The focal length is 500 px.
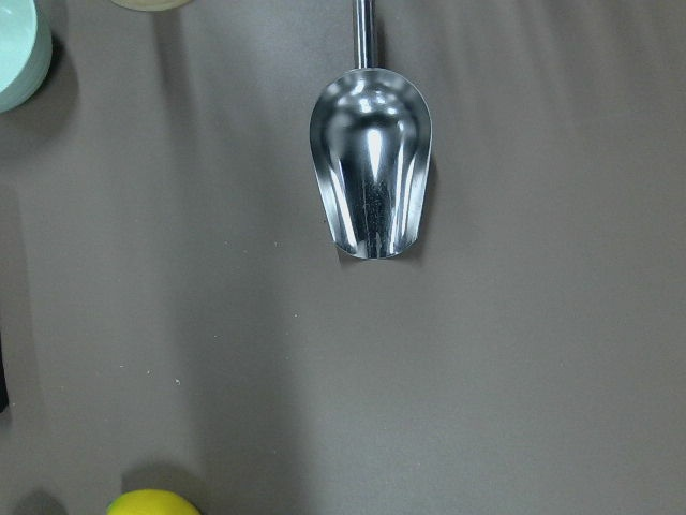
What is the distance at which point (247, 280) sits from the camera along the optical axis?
1.389ft

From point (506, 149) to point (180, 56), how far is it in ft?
0.981

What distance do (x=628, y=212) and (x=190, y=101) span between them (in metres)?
0.385

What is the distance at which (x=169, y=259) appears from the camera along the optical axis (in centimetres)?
43.0

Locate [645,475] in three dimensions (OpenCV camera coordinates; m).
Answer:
(0.236, 0.172, 0.386)

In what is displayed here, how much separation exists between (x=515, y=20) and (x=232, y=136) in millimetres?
264

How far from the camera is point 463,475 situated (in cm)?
39.6

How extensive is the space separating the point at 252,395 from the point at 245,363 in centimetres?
2.7

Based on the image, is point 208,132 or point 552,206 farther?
point 208,132

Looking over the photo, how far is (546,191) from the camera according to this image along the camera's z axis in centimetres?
41.1

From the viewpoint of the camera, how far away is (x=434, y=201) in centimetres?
41.8

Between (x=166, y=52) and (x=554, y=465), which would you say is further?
(x=166, y=52)

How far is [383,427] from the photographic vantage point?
40.4 cm

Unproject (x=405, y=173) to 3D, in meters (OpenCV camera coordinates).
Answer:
(0.048, -0.065, 0.392)

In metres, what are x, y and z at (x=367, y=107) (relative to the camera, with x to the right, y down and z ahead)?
(0.018, -0.116, 0.388)

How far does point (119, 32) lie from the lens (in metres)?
0.452

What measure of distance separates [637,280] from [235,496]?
0.372 metres

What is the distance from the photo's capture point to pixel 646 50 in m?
0.416

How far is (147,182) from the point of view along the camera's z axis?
43.7cm

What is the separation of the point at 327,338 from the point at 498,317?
0.142 m
